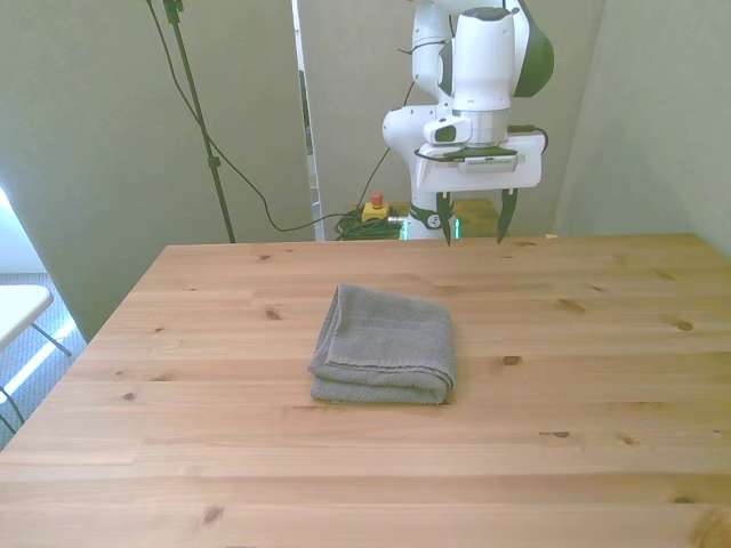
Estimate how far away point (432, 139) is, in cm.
67.4
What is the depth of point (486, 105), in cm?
64.2
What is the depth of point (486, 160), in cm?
70.4
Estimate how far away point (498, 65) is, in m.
0.62
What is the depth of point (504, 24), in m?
0.60
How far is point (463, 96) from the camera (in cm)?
65.4
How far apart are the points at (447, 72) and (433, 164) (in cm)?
13.8
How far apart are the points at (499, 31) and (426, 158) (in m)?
0.19
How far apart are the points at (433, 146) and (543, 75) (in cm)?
20.9
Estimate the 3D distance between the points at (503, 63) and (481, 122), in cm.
8.0
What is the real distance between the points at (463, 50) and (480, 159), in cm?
15.7
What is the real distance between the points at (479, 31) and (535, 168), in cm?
22.0
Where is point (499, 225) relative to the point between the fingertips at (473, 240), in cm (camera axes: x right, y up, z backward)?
3.9, 2.3, 2.1
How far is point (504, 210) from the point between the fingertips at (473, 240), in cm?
7.2
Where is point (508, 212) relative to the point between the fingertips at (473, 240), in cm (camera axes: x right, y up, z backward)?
5.0, 4.3, 3.5
